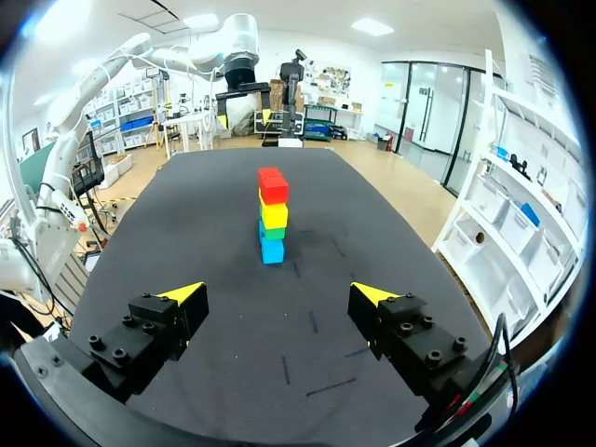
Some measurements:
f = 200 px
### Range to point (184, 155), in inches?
About 27 in

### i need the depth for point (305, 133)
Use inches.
About 152 in

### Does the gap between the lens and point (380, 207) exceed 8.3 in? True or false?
True

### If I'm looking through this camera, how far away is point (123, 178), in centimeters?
About 221 cm

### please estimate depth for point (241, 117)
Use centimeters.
About 369 cm

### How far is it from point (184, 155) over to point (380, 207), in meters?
About 0.72 m

